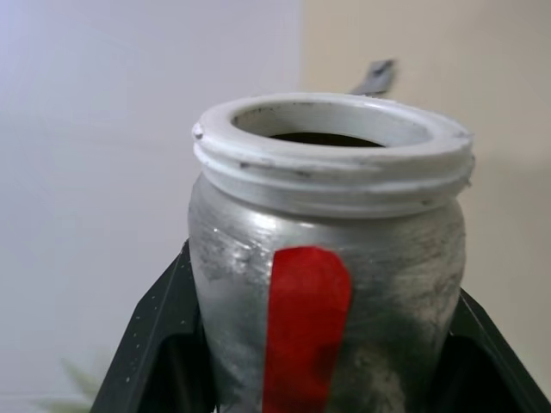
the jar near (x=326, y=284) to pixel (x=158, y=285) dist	3.4 centimetres
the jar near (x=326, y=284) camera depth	5.5 centimetres
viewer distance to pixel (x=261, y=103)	6.5 centimetres
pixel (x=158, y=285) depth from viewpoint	6.8 centimetres
